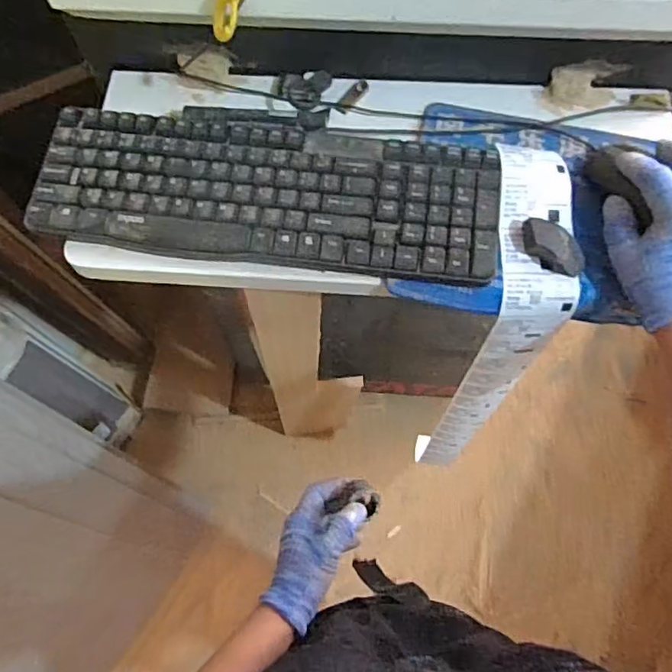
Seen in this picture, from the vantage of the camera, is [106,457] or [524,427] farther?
[524,427]

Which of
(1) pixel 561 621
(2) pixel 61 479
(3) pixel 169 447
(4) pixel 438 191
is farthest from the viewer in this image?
(3) pixel 169 447

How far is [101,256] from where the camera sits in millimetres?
511

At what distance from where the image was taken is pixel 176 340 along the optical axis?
5.220ft

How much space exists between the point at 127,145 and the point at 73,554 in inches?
38.10

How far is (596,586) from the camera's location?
1444 mm

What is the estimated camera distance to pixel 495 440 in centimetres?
156.7

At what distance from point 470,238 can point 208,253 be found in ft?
0.711

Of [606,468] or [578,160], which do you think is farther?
[606,468]

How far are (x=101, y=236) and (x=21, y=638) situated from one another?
1.070m

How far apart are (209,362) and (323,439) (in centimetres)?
38.2

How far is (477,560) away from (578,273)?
3.940ft

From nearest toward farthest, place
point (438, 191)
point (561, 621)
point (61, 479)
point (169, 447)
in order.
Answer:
1. point (438, 191)
2. point (61, 479)
3. point (561, 621)
4. point (169, 447)

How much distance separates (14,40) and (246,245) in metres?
1.338

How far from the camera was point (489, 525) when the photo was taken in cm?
152.5

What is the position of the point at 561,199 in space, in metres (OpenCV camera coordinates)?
(0.199, -0.120, 0.513)

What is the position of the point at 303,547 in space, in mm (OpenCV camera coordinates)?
(-30, 199, 545)

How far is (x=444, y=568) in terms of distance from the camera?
149.5 cm

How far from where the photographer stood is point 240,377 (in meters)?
1.618

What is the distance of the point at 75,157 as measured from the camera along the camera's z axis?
512mm

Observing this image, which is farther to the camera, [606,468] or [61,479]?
[606,468]

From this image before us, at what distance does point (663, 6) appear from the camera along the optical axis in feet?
1.537

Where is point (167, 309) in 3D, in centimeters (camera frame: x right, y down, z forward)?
(-45.8, -7.2, 158.2)
